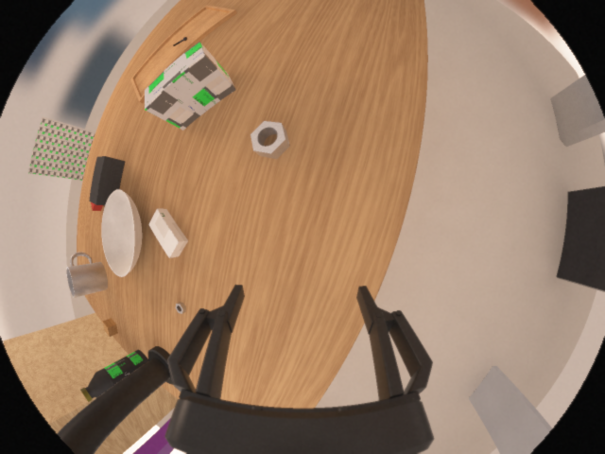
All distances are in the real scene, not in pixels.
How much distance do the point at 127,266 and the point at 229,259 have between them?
238mm

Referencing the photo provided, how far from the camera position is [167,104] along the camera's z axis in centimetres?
19.0

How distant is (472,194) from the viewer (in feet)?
2.82

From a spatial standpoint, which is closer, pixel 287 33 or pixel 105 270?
pixel 287 33

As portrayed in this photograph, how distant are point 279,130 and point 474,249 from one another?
48.95 inches

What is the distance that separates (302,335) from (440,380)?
1528mm

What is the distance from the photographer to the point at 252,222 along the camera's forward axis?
23.2cm

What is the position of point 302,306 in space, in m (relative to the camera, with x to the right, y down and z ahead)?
(0.001, 0.094, 0.221)

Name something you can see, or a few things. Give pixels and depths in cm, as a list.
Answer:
- mug (89,277): 26.4 cm
- cube (110,327): 29.7 cm
- box (167,233): 23.5 cm
- nut (264,134): 21.8 cm
- bowl (121,233): 28.8 cm

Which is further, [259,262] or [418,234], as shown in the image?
[418,234]

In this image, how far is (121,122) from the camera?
306 millimetres

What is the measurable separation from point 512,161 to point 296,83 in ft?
5.16

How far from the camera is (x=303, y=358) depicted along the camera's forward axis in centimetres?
22.2

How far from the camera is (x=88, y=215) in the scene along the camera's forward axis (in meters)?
0.34

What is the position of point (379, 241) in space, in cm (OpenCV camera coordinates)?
(8.3, 1.6, 20.4)

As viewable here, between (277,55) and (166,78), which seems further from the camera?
(277,55)

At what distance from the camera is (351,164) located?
0.684 feet

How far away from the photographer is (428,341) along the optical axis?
91.3 centimetres
